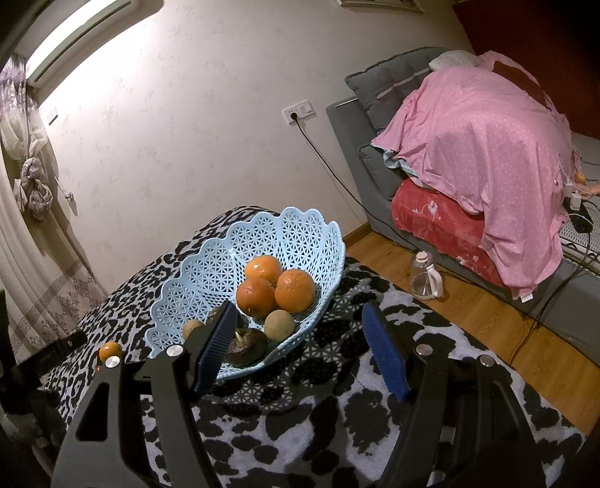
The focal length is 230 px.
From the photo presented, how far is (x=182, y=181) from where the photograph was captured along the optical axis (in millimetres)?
1061

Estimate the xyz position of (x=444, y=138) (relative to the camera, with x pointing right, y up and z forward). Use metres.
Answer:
(0.573, 0.418, 0.689)

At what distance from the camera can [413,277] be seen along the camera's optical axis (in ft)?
3.044

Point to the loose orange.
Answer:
(110, 351)

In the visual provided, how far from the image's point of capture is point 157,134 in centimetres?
92.4

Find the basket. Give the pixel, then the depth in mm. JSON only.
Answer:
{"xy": [300, 233], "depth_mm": 260}

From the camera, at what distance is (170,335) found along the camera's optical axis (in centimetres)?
19.8

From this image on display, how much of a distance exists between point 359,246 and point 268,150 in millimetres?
831

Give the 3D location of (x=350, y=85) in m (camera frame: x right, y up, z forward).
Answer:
(0.283, 0.863, 0.997)

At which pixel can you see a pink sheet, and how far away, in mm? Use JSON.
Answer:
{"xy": [476, 143], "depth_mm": 543}

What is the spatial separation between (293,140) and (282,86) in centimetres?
33.8

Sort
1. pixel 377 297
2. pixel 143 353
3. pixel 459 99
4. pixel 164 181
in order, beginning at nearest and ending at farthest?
pixel 377 297 < pixel 143 353 < pixel 459 99 < pixel 164 181

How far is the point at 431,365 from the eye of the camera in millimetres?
61

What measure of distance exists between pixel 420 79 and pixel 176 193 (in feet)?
5.403

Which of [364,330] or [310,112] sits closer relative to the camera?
[364,330]

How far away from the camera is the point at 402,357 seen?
0.069 m

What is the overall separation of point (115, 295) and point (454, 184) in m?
1.206

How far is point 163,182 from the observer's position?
1.024m

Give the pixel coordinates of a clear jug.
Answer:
[426, 276]

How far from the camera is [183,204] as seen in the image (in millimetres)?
1099

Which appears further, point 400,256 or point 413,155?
point 400,256
